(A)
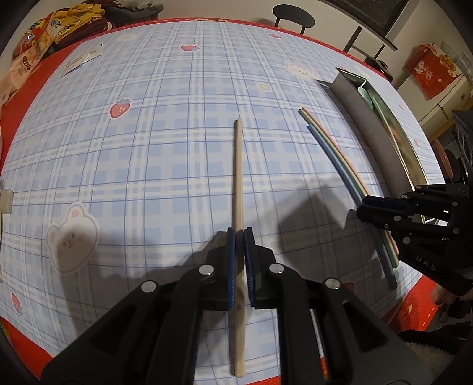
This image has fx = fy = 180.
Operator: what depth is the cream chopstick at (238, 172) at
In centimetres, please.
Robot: 14.8 centimeters
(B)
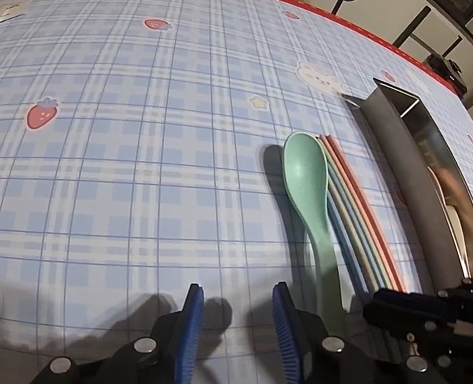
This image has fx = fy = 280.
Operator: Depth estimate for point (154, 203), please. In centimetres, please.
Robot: 16.2 centimeters
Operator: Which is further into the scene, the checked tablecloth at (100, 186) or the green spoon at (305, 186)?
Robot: The green spoon
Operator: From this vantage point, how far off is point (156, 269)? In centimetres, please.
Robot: 14.4 centimeters
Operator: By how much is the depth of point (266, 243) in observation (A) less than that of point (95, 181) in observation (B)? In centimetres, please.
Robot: 2.3 centimeters
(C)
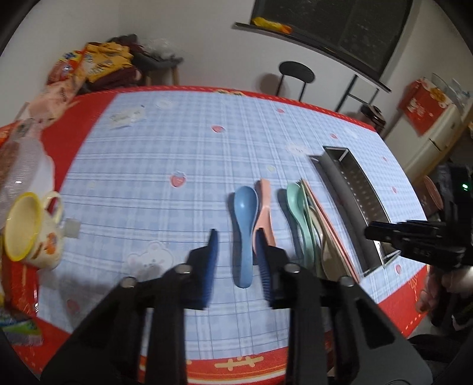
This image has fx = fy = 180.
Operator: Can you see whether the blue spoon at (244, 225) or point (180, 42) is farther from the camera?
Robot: Point (180, 42)
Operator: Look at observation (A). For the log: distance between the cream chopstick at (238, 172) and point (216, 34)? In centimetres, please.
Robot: 30.6 centimeters
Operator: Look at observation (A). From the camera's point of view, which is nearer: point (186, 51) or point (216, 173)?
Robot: Point (216, 173)
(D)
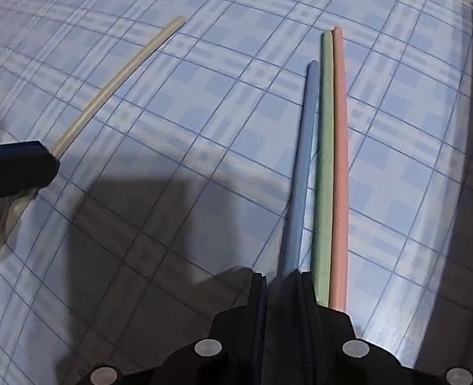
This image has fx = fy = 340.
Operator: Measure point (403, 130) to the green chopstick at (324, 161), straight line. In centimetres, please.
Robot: 4.2 centimeters
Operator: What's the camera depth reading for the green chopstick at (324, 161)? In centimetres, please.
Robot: 14.1 centimeters
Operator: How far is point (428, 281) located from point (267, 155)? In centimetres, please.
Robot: 8.8 centimeters
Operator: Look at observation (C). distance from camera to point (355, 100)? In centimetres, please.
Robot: 128.6 centimeters
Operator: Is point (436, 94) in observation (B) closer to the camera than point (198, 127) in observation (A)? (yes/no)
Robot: No
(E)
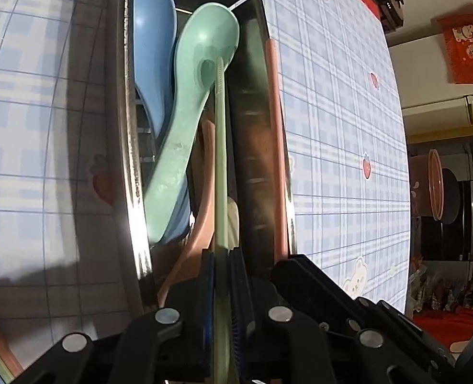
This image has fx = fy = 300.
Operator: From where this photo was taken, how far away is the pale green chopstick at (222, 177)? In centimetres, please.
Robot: 14.8 centimeters
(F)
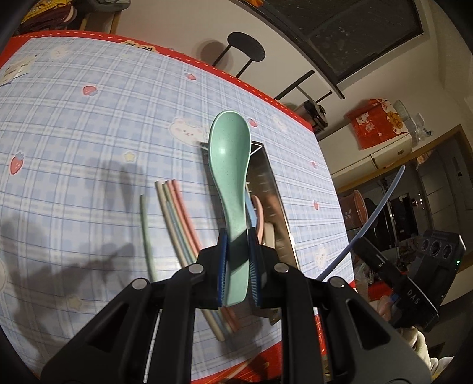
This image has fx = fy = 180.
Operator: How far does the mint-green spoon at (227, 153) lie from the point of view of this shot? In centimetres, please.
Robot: 13.1 centimeters
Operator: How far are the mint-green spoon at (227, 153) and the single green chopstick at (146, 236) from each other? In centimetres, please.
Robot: 13.7 centimeters
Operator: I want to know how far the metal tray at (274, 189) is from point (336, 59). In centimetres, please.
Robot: 166.7 centimeters
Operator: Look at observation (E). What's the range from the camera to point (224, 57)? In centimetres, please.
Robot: 16.7 centimeters
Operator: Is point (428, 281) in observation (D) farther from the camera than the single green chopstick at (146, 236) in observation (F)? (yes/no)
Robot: No
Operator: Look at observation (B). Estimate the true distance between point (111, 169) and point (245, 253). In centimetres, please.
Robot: 9.8 centimeters
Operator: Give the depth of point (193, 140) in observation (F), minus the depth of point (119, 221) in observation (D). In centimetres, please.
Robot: 13.3 centimeters
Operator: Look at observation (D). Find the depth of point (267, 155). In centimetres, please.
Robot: 14.8 centimeters
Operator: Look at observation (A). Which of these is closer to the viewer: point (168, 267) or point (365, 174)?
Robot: Point (168, 267)
